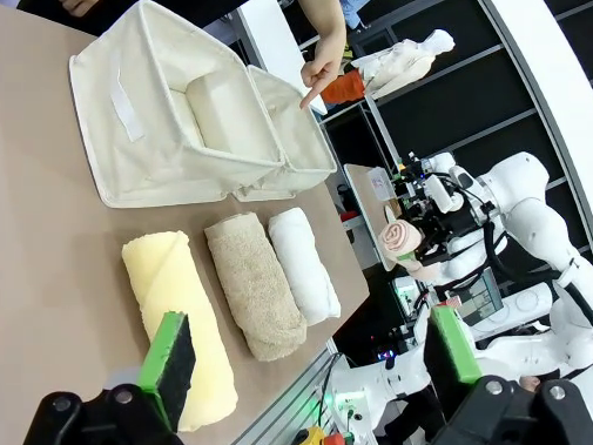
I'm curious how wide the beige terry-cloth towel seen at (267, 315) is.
0.086 m or so.
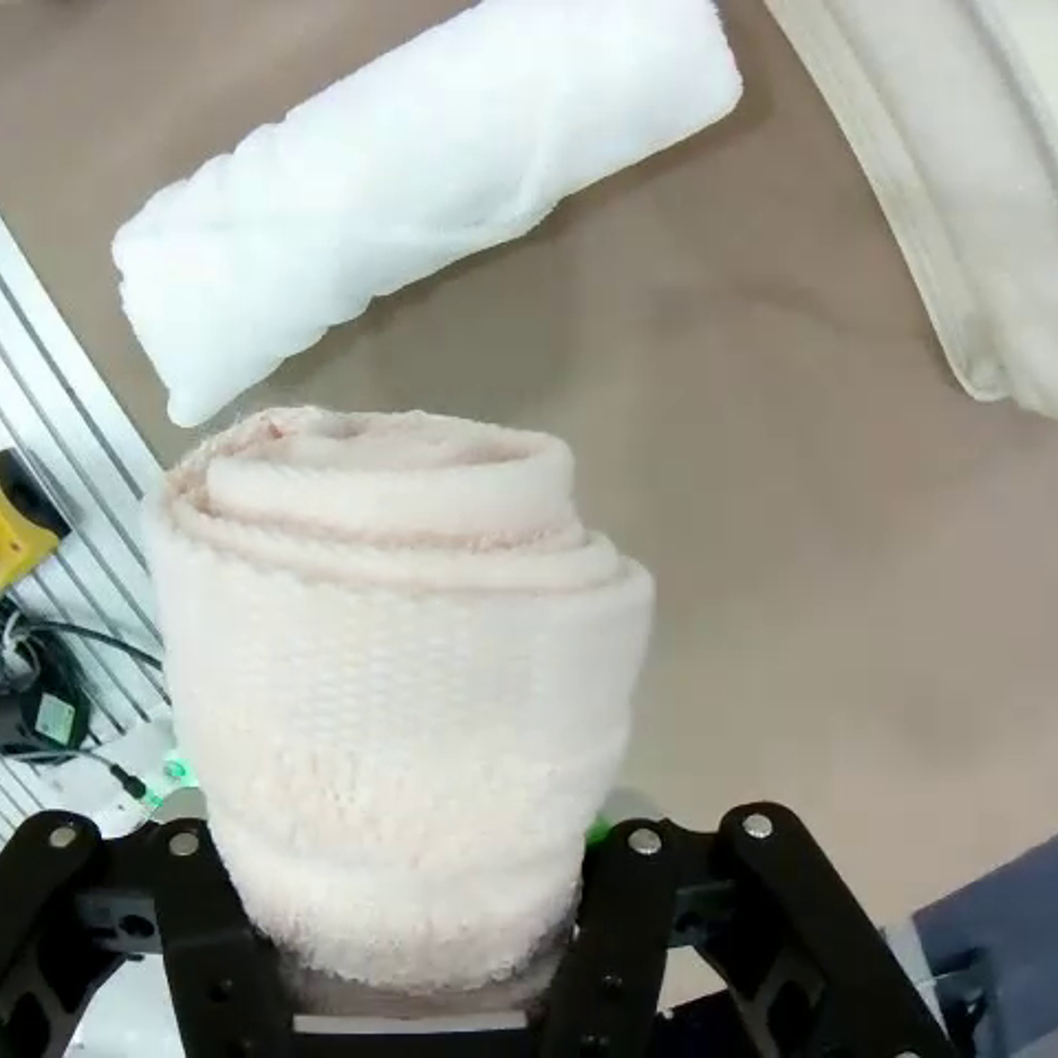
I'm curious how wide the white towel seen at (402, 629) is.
0.058 m or so.
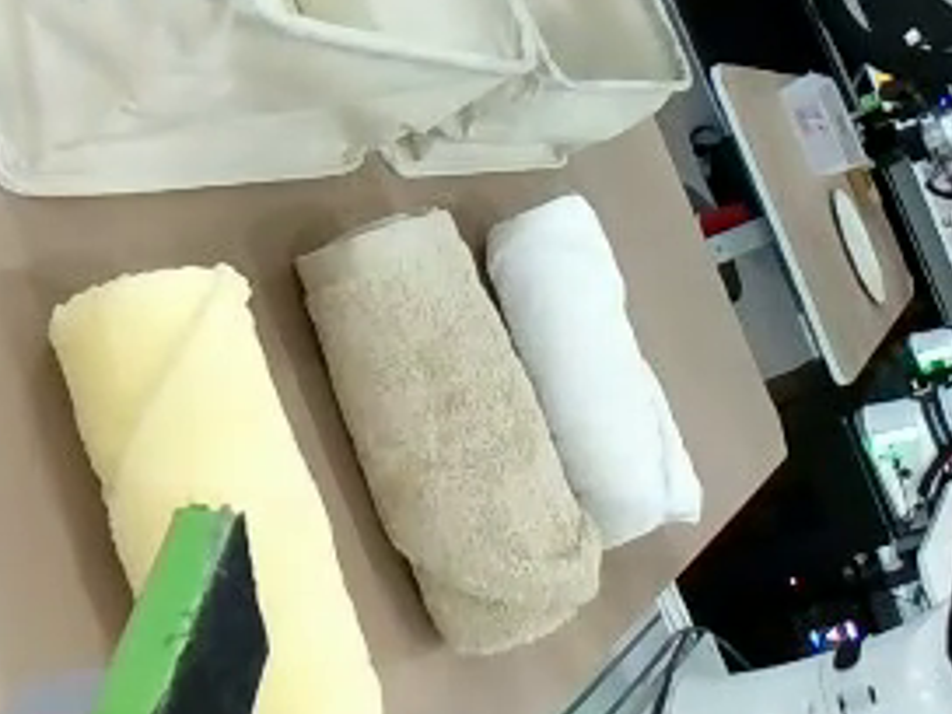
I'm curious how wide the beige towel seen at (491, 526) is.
0.088 m or so.
